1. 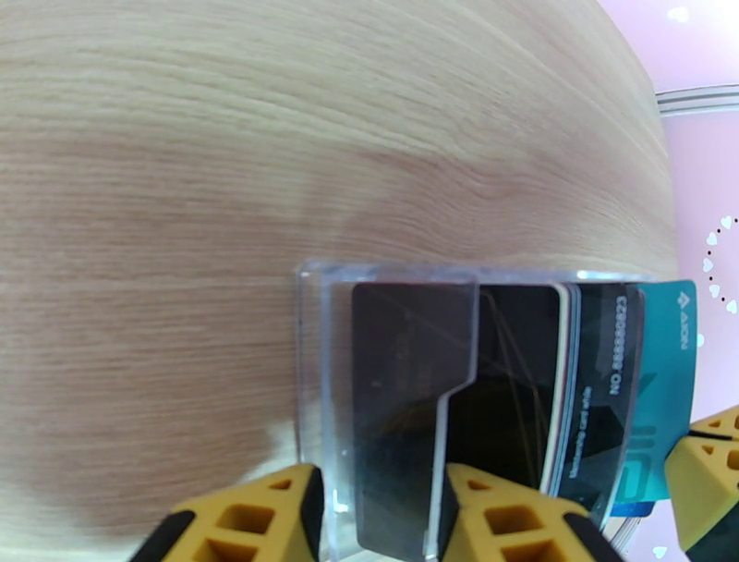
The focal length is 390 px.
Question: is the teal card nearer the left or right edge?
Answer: Right

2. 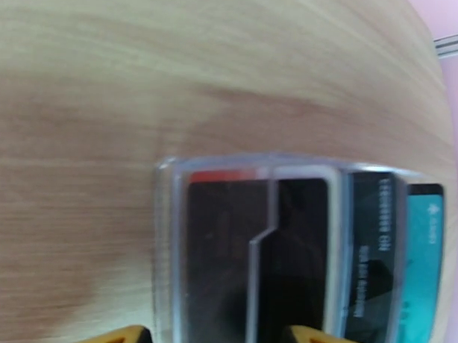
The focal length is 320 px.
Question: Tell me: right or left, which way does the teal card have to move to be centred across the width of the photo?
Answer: Left

